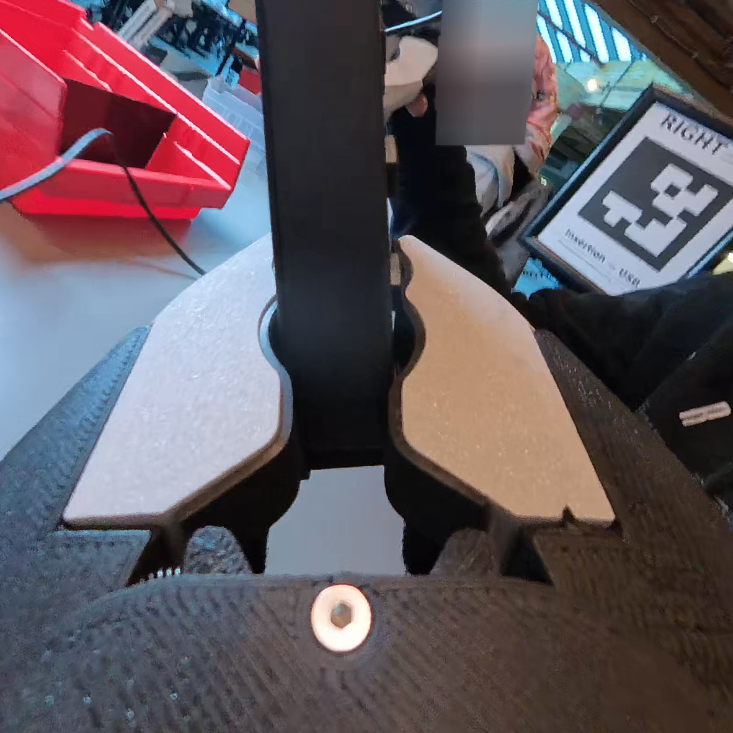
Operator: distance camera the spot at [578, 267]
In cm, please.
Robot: 80.2cm
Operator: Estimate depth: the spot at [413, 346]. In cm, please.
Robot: 10.0cm
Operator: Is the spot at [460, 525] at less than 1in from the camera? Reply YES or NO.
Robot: NO
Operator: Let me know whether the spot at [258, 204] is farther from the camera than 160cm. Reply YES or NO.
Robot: NO
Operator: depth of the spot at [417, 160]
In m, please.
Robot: 0.390m
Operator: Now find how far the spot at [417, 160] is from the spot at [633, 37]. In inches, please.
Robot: 220.6in
